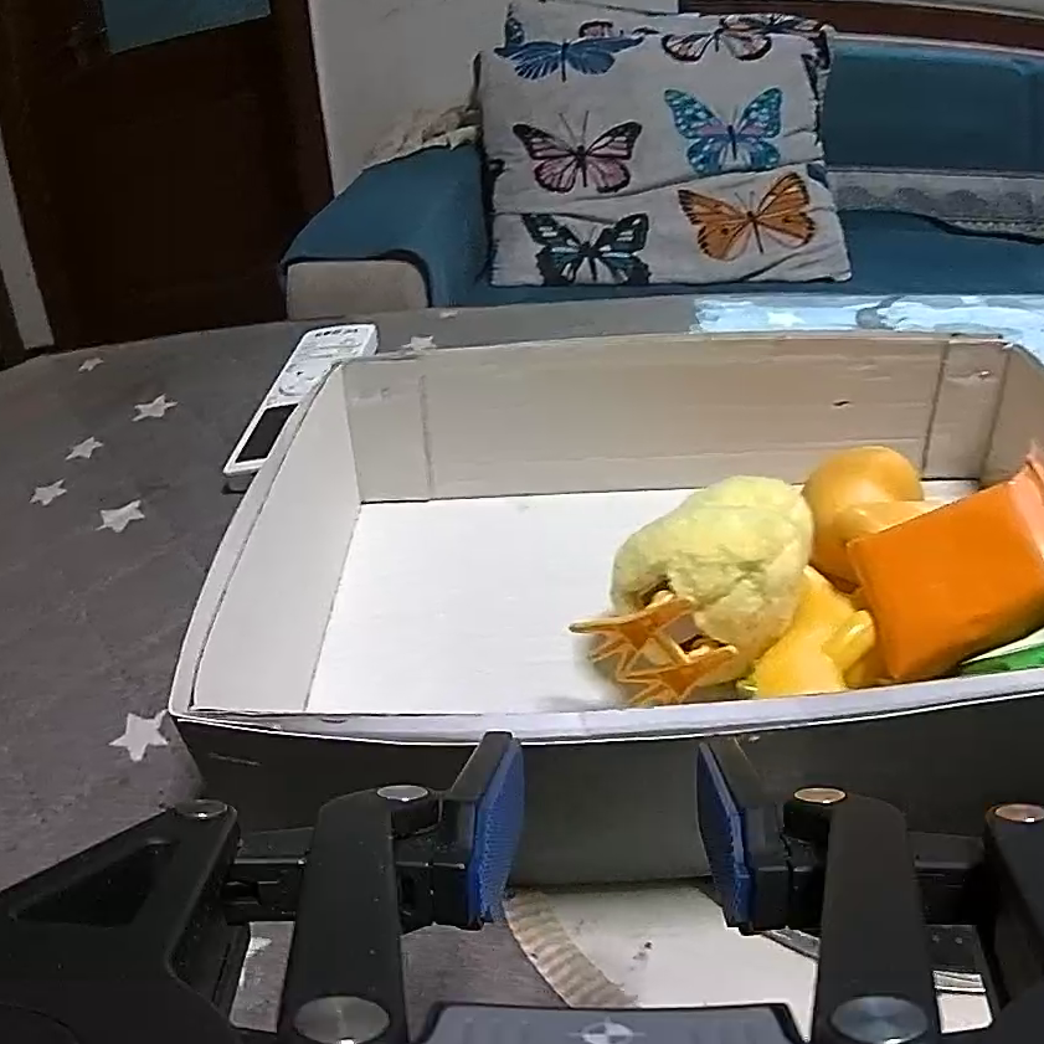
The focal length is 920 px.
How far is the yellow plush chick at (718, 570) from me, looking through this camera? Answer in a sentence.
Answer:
The yellow plush chick at (718, 570) lies at roughly 25.0 cm from the camera.
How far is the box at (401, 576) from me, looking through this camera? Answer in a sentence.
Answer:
The box at (401, 576) lies at roughly 33.5 cm from the camera.
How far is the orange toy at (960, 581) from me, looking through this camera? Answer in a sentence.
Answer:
The orange toy at (960, 581) lies at roughly 23.6 cm from the camera.
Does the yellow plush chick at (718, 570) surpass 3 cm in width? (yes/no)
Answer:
yes
